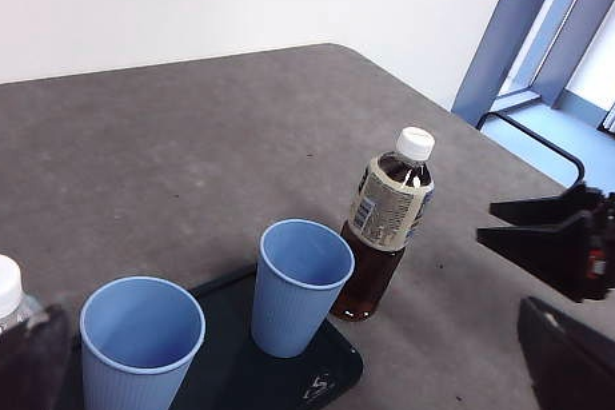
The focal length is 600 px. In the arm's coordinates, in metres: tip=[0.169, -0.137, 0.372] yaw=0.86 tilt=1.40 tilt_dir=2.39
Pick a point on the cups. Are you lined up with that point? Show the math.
Cups: pixel (140, 374)
Where the gripper would land, going straight down: below the picture
Gap right in the picture: about -0.053 m
Gap up in the picture: about 0.179 m
Picture right, in the arm's axes = (cos(yaw), sin(yaw)) = (cos(0.86), sin(0.86)) = (0.652, 0.758)
Picture up, in the arm's axes = (-sin(yaw), cos(yaw)) = (-0.758, 0.652)
Move = gap right * picture right + gap up * picture up = -0.053 * (0.652, 0.758) + 0.179 * (-0.758, 0.652) = (-0.170, 0.077) m
New position = tip + move = (0.169, -0.137) + (-0.170, 0.077) = (-0.001, -0.060) m
Distance to move = sqrt((-0.170)^2 + 0.077^2) = 0.187 m
Lined up (within 0.02 m)? 0.187 >= 0.02, so no
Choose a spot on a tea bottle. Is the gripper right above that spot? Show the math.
Tea bottle: pixel (388, 219)
Where the gripper would land, going straight down: below the picture
Gap right in the picture: about 0.130 m
Gap up in the picture: about 0.361 m
Picture right, in the arm's axes = (cos(yaw), sin(yaw)) = (cos(0.86), sin(0.86)) = (0.652, 0.758)
Picture up, in the arm's axes = (-sin(yaw), cos(yaw)) = (-0.758, 0.652)
Move = gap right * picture right + gap up * picture up = 0.130 * (0.652, 0.758) + 0.361 * (-0.758, 0.652) = (-0.189, 0.334) m
New position = tip + move = (0.169, -0.137) + (-0.189, 0.334) = (-0.020, 0.197) m
Distance to move = sqrt((-0.189)^2 + 0.334^2) = 0.384 m
Lined up (within 0.02 m)? 0.384 >= 0.02, so no
